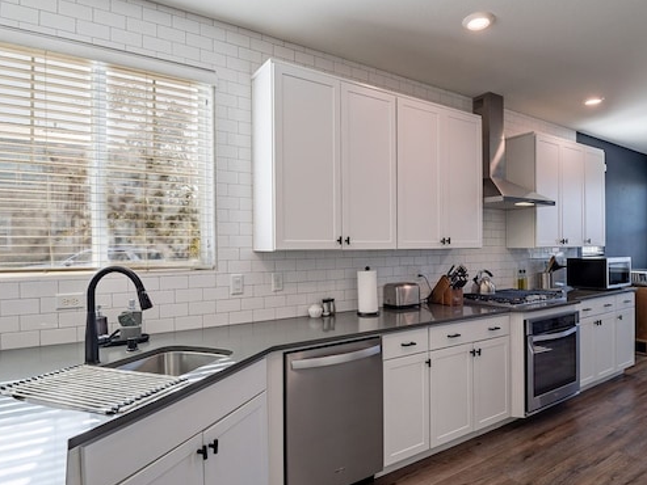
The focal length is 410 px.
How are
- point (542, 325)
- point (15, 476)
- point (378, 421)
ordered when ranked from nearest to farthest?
point (15, 476)
point (378, 421)
point (542, 325)

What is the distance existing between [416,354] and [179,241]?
1.63 meters

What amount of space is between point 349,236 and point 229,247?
784 mm

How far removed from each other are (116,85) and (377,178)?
1.67 meters

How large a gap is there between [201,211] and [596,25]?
110 inches

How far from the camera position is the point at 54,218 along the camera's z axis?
220 cm

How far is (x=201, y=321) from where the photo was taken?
2534mm

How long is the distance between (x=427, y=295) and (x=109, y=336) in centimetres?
247

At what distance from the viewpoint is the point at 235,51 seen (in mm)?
2703

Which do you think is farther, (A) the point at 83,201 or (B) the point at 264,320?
(B) the point at 264,320

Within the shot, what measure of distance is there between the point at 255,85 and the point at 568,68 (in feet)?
8.20

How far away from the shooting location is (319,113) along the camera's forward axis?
2605 mm

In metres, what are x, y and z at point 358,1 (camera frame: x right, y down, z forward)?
(0.21, -1.40, 2.39)

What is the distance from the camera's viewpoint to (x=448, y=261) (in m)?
3.75

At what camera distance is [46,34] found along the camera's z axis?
217 centimetres

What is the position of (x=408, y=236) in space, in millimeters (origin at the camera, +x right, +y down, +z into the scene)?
(642, -44, 3029)

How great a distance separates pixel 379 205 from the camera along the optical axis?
2.87 metres

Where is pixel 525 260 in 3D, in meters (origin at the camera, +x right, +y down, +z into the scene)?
(2.24, 0.20, 4.41)

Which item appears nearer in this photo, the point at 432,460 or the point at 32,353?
the point at 32,353

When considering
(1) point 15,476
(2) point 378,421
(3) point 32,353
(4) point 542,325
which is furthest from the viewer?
(4) point 542,325

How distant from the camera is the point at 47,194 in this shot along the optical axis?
2188mm

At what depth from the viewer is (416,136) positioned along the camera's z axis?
121 inches

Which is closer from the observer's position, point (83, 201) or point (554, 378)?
point (83, 201)
